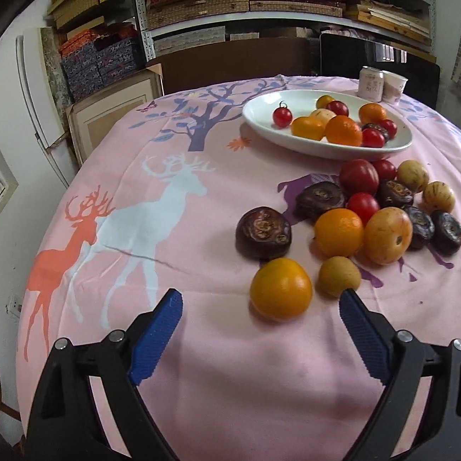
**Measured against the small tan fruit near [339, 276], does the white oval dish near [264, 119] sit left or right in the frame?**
left

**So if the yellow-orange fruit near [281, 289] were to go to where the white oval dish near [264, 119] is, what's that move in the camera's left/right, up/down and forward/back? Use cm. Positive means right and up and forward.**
-0.6, 20.2, 18.0

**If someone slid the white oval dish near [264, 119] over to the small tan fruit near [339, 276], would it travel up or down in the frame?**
down

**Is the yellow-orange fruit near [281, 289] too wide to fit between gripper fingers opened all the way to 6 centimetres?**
No

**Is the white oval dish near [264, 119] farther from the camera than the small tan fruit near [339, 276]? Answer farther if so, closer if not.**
farther

